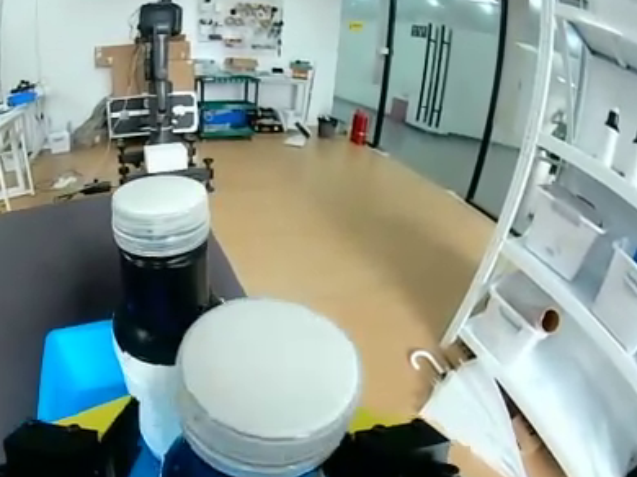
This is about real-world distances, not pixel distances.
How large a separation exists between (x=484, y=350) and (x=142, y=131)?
127.70 inches

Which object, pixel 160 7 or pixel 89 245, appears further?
pixel 160 7

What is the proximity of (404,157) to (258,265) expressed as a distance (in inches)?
106.60

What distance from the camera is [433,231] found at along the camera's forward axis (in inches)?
99.06

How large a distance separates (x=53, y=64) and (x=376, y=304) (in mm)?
3970

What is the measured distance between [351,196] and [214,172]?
1.143 m

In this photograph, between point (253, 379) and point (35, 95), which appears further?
point (35, 95)

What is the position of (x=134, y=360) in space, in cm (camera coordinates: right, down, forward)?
(-8.2, 5.5, 13.3)

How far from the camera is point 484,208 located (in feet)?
10.131

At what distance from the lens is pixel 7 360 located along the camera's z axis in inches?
8.73

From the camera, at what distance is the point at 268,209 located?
7.617 ft

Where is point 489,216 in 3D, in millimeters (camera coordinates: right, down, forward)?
(1663, -249, 3053)

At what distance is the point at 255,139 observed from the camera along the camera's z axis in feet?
12.315

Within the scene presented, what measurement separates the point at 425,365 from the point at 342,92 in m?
4.052

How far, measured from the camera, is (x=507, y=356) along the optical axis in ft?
3.754

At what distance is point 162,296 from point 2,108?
2.729 metres

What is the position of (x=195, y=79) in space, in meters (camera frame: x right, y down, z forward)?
(-1.206, -1.734, 3.232)

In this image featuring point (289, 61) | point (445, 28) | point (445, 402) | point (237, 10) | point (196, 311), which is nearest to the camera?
point (196, 311)

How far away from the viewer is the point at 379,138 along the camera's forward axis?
4.145 meters

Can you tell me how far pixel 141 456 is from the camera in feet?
0.627

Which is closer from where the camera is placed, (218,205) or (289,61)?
(218,205)

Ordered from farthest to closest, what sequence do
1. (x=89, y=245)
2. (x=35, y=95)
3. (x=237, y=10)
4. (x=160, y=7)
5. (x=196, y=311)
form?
(x=237, y=10) → (x=35, y=95) → (x=160, y=7) → (x=89, y=245) → (x=196, y=311)

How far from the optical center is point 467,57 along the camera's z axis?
9.303 feet
